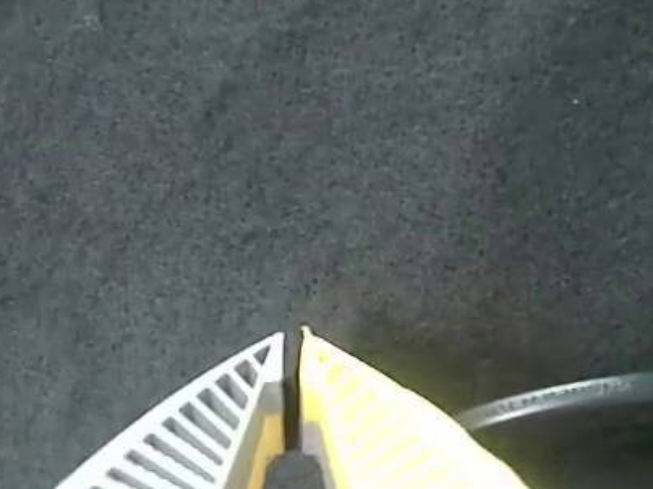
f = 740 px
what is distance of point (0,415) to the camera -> Roughly 0.155 m.
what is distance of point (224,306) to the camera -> Roughly 0.142 m.
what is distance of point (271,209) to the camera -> Roughly 0.139 m.
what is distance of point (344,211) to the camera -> Roughly 0.135 m.
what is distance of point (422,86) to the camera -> Roughly 0.132 m.
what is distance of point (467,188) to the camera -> Roughly 0.129 m.
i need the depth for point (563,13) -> Roughly 0.126 m.
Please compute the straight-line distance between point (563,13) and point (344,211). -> Roughly 0.051 m.
